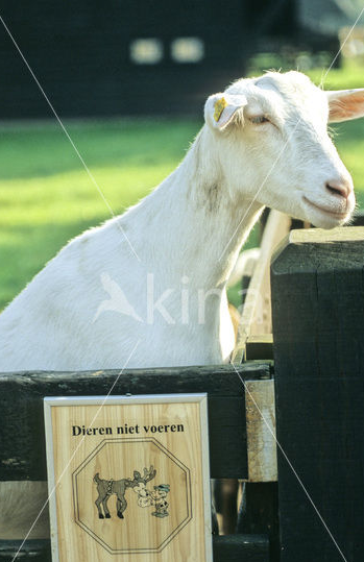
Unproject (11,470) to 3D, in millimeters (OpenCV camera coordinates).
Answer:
(-406, 454, 2226)

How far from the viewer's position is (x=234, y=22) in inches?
906

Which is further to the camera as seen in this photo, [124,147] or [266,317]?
[124,147]

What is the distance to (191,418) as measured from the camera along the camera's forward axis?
217cm

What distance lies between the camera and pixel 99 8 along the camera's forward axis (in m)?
23.0

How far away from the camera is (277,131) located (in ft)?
9.65

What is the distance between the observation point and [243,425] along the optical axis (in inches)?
86.3

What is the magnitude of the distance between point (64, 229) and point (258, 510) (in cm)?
821

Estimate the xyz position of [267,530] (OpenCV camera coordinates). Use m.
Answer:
(0.22, 0.65, 2.42)

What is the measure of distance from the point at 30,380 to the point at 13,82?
71.7ft

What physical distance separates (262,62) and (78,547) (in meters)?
31.4

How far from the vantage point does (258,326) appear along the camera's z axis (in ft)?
12.8

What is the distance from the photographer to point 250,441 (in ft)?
7.17

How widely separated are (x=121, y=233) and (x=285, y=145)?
64 cm

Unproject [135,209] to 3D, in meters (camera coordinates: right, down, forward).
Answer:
(-0.16, -0.25, 3.26)

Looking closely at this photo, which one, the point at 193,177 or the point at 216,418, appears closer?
the point at 216,418

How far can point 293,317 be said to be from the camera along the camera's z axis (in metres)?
2.11

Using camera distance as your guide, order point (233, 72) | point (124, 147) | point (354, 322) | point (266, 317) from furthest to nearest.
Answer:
1. point (233, 72)
2. point (124, 147)
3. point (266, 317)
4. point (354, 322)

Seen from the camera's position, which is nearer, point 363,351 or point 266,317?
point 363,351

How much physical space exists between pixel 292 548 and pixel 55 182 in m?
12.7

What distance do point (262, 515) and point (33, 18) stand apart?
22.0m

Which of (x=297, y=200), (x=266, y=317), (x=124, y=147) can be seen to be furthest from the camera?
(x=124, y=147)

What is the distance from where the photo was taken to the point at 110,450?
219cm
